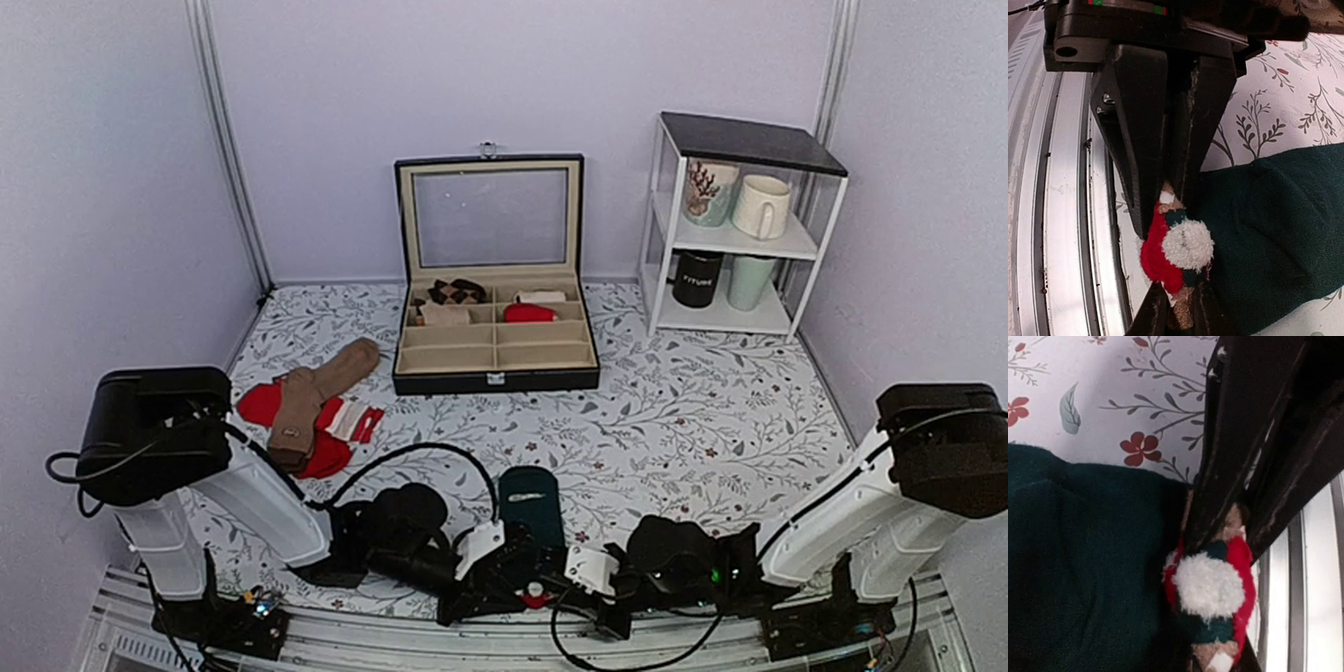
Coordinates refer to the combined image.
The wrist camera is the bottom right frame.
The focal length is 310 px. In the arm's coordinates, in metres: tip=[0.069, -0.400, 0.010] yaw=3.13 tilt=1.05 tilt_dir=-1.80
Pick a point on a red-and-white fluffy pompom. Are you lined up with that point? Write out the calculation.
Red-and-white fluffy pompom: at (1208, 585)
Spot straight below the gripper: (1205, 644)
Gap right in the image ≈ -0.011 m
Gap up in the image ≈ 0.013 m
Image right, in the arm's axes = (cos(yaw), sin(yaw)) = (cos(3.13), sin(3.13)) = (-1.000, 0.012)
Image up, in the arm's axes = (-sin(yaw), cos(yaw)) = (-0.012, -1.000)
Move = gap right * image right + gap up * image up = -0.011 * (-1.000, 0.012) + 0.013 * (-0.012, -1.000) = (0.011, -0.013) m
New position = tip + move = (0.069, -0.400) + (0.011, -0.013) = (0.080, -0.413) m
Length of the move = sqrt(0.011^2 + (-0.013)^2) = 0.017 m
Lined up (within 0.02 m)? 0.017 < 0.02, so yes
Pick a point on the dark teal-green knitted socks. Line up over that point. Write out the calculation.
Dark teal-green knitted socks: at (1031, 572)
Spot straight below the gripper: (1205, 644)
Gap right in the image ≈ -0.058 m
Gap up in the image ≈ 0.013 m
Image right, in the arm's axes = (cos(yaw), sin(yaw)) = (cos(3.13), sin(3.13)) = (-1.000, 0.012)
Image up, in the arm's axes = (-sin(yaw), cos(yaw)) = (-0.012, -1.000)
Move = gap right * image right + gap up * image up = -0.058 * (-1.000, 0.012) + 0.013 * (-0.012, -1.000) = (0.058, -0.014) m
New position = tip + move = (0.069, -0.400) + (0.058, -0.014) = (0.127, -0.414) m
Length of the move = sqrt(0.058^2 + (-0.014)^2) = 0.060 m
Lined up already (within 0.02 m)? 0.060 >= 0.02, so no
